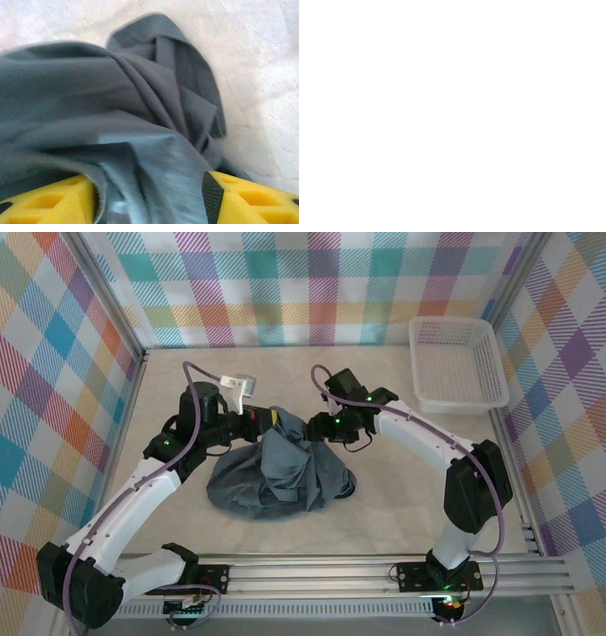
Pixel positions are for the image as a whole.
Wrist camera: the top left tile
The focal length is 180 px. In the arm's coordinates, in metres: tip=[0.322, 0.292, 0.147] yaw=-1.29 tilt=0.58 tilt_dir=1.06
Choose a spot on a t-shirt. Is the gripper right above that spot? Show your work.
T-shirt: pixel (117, 93)
Going straight down, the gripper lands at: (169, 163)
Error right in the image: about -0.027 m
Error up in the image: about 0.045 m
Image right, in the arm's axes = (cos(yaw), sin(yaw)) = (cos(-1.29), sin(-1.29)) = (0.277, -0.961)
Image up, in the arm's axes = (-sin(yaw), cos(yaw)) = (0.961, 0.277)
Move = error right * image right + error up * image up = -0.027 * (0.277, -0.961) + 0.045 * (0.961, 0.277) = (0.036, 0.038) m
Goal = tip + move = (0.322, 0.292) + (0.036, 0.038) = (0.358, 0.330) m
Length of the move = sqrt(0.036^2 + 0.038^2) = 0.052 m
Lined up (within 0.02 m)? 0.052 >= 0.02, so no
